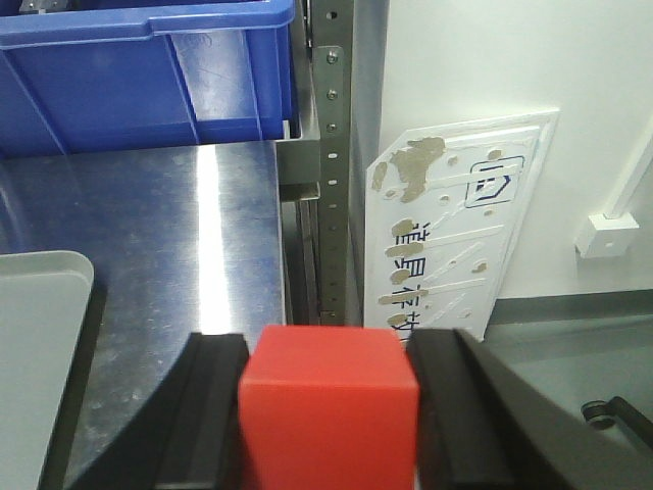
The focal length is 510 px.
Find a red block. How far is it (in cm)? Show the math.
Position in the image: (330, 393)
Edges: (239, 408), (417, 408)
Apparent span = 417 - 239 = 178 px
Real span ≈ 3.2 cm
Depth = focal length · real span / apparent span = 510 · 3.2 / 178 = 9.2 cm
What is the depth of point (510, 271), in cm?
109.2
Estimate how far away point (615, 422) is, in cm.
108.1
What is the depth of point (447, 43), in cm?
69.4
